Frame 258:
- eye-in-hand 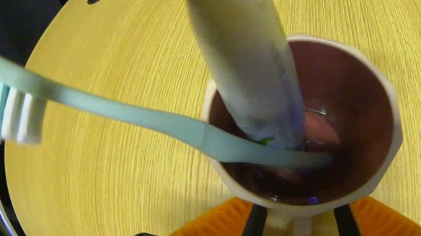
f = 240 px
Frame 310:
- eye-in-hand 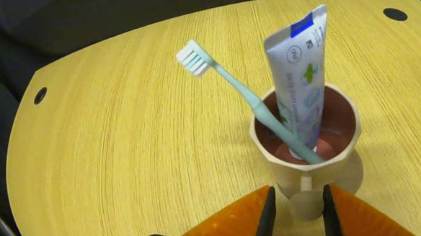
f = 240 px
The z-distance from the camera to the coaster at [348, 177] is 210 millimeters.
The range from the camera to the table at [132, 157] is 317 millimeters.
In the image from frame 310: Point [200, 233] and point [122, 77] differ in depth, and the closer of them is point [200, 233].
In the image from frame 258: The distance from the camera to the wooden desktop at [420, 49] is 148 millimeters.
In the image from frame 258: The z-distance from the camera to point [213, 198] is 173 millimeters.
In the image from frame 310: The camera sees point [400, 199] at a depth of 173 millimeters.
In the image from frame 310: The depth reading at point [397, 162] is 197 millimeters.
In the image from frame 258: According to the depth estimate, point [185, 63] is 223 millimeters from the camera.
